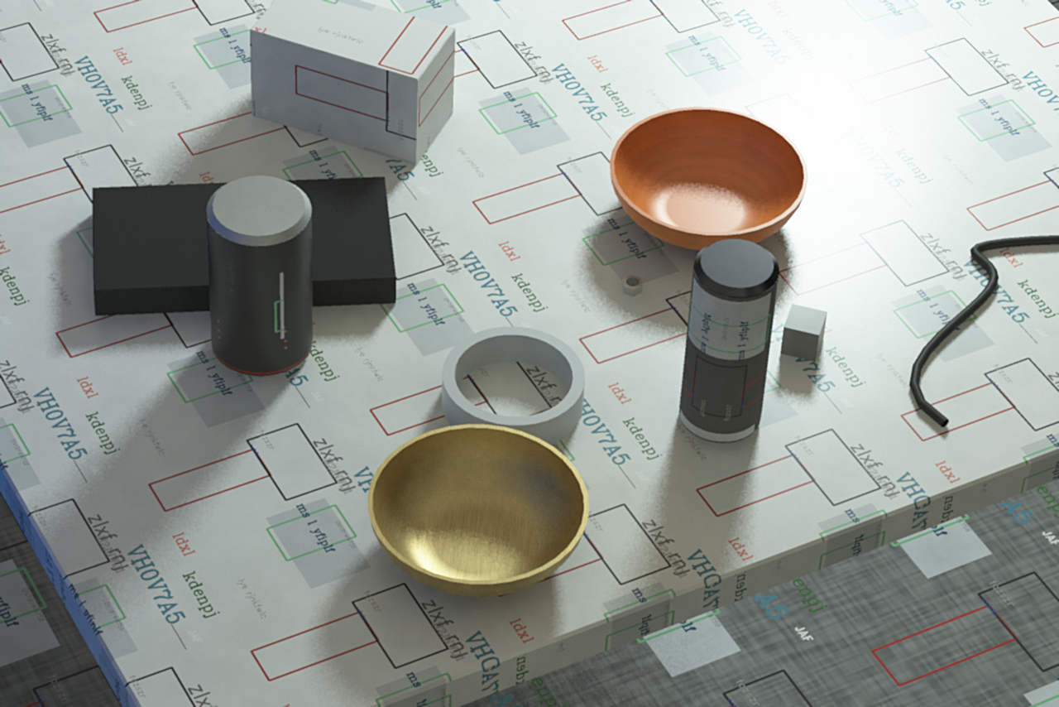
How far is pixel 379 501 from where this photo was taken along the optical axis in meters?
1.972

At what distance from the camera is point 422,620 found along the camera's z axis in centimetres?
194.0

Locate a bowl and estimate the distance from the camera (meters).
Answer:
(477, 509), 2.003 meters

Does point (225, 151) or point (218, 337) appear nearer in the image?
point (218, 337)

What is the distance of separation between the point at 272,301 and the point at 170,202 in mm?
171

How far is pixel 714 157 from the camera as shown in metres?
2.250

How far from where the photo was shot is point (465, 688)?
6.298ft

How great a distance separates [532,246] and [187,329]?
245mm

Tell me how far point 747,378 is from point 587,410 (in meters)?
0.117

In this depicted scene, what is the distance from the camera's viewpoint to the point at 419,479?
78.83 inches

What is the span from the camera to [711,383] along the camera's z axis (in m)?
2.022

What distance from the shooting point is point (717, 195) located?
2.231m

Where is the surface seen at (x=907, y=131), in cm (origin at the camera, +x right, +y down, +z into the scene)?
(26.9, -15.8, 229.7)

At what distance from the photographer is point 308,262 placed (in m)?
2.043

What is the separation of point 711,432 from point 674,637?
3.444ft

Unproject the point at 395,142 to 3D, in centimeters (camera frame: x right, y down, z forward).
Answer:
(-9.3, -14.7, 224.0)

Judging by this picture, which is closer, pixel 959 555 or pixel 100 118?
pixel 100 118
